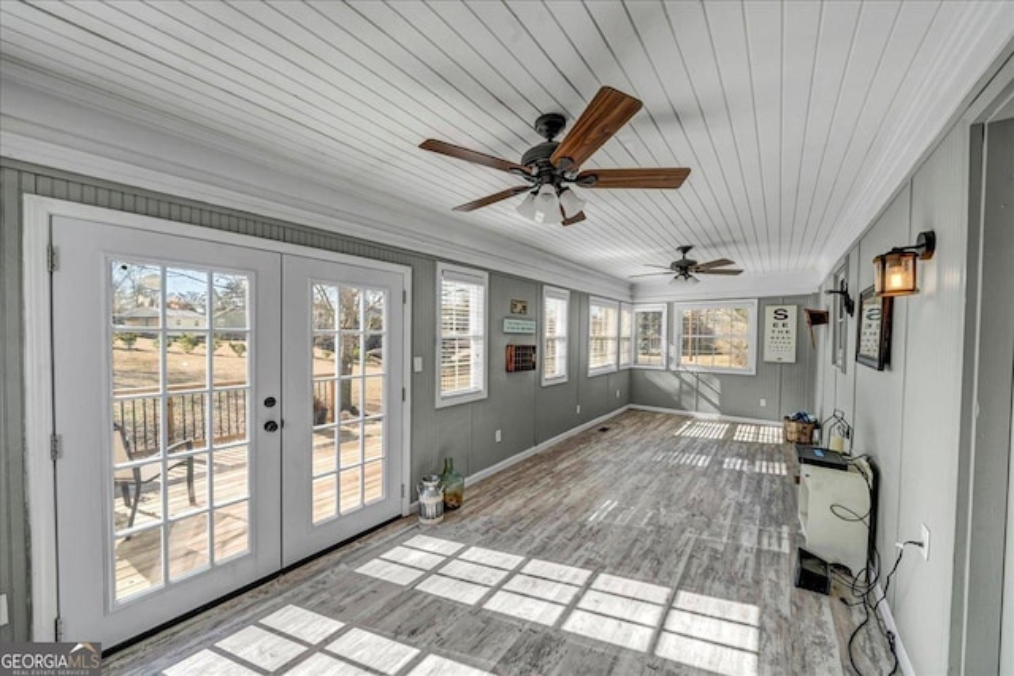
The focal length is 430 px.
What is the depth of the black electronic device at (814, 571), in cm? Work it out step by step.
Endpoints: (798, 547), (827, 594)
Actual size ≈ 33.9 cm
Size in pixels = √((827 − 798)² + (594 − 547)²) = 55 px
Depth = focal length × actual size / size in pixels = 430 × 33.9 / 55 = 265.0 cm
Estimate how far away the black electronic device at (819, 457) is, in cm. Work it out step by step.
Endpoints: (796, 452), (848, 460)
Actual size ≈ 35.9 cm
Size in pixels = √((848 − 796)² + (460 − 452)²) = 53 px
Depth = focal length × actual size / size in pixels = 430 × 35.9 / 53 = 291.3 cm
